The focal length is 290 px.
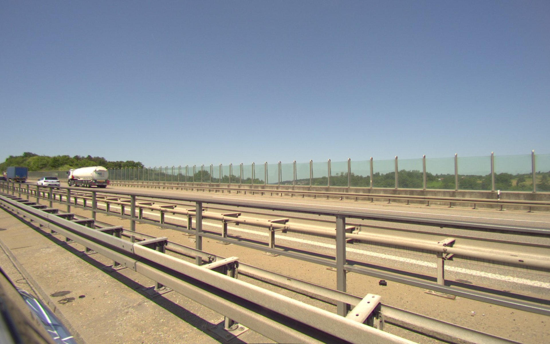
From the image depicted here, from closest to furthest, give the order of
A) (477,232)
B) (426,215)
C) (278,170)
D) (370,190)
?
(477,232), (426,215), (370,190), (278,170)

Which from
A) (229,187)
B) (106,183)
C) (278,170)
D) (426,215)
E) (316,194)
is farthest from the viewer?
(106,183)

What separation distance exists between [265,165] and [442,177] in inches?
673

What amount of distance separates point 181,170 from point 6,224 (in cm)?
3552

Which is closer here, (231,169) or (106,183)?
(231,169)

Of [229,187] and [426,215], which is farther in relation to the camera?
[229,187]

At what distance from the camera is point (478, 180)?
18.9 metres

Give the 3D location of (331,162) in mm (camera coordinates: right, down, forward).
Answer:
(5527, -730, 26164)

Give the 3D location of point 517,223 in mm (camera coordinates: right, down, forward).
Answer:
(9945, 2069, 11532)

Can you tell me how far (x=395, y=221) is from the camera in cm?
1134

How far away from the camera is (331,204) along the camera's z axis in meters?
22.4

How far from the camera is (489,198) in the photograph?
1833cm

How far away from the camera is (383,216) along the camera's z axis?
13.2 m

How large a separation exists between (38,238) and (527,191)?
23434 mm

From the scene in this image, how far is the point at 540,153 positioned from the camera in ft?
55.1

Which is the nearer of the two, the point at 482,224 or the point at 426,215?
the point at 482,224

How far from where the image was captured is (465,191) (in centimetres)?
1916

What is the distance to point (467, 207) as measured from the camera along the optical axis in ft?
62.4

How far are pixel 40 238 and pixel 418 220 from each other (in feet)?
41.4

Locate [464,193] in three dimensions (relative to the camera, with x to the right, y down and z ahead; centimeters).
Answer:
(1305, 150, 1921)

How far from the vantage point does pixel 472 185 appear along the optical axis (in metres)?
19.1

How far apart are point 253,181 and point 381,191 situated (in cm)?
1457

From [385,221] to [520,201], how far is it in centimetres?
1086
